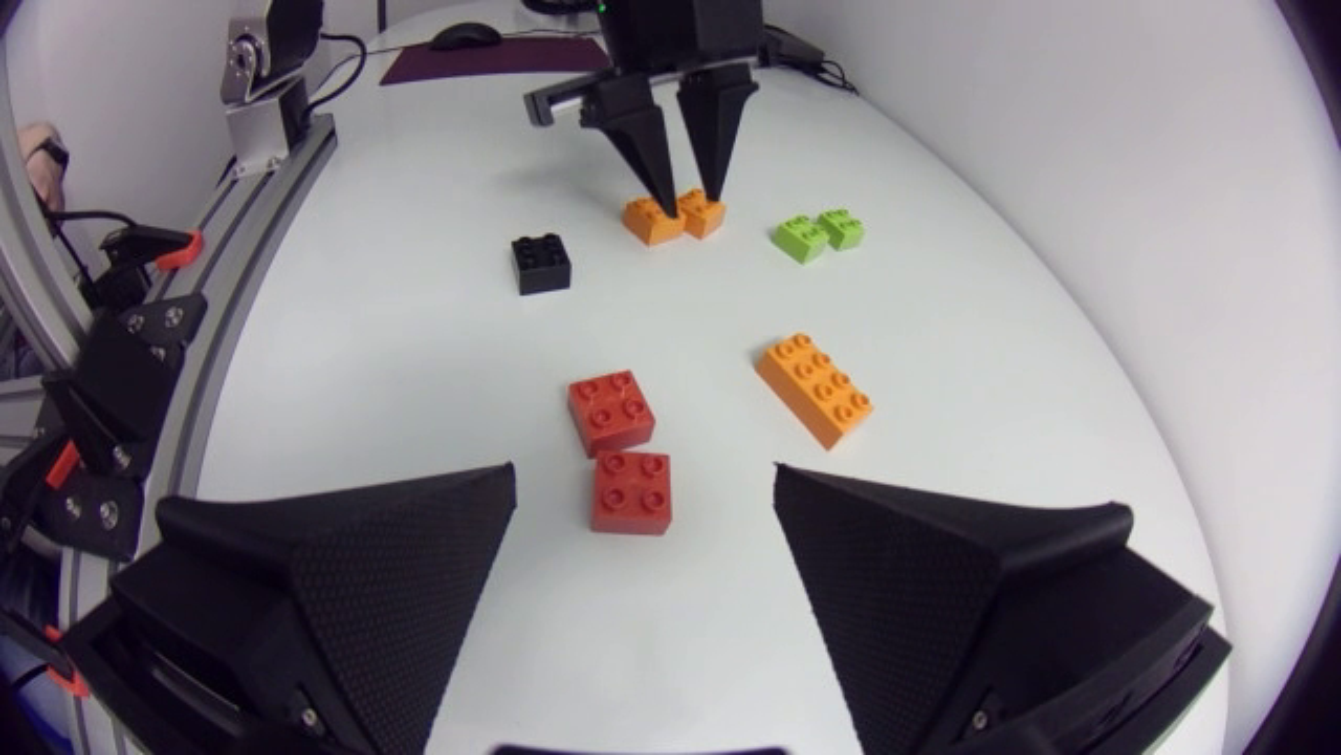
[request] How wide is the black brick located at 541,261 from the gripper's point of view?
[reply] 31 mm
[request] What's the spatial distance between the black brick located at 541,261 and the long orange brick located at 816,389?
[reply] 171 mm
